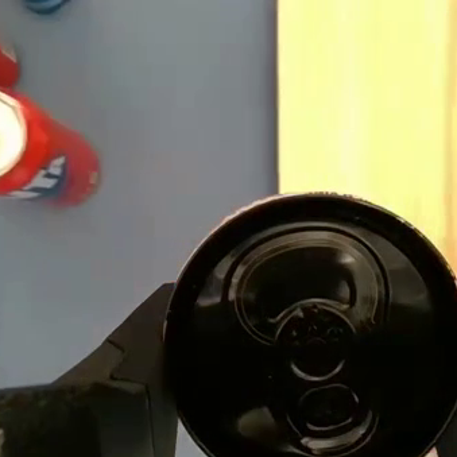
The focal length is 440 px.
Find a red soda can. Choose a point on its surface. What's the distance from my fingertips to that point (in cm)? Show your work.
Where the fingertips would meet: at (309, 319), depth: about 10.9 cm
Red soda can: at (7, 150), depth: about 24.7 cm
Forward = object depth - fingertip depth = 24.7 - 10.9 = 13.8 cm
Right of the fingertips: about -15.8 cm
Down from the fingertips: about -7.2 cm
Total distance = sqrt(forward^2 + right^2 + down^2) = sqrt(13.8^2 + (-15.8)^2 + (-7.2)^2) = 22.2 cm
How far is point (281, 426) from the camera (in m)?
0.085
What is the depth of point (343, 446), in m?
0.084
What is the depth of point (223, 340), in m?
0.085
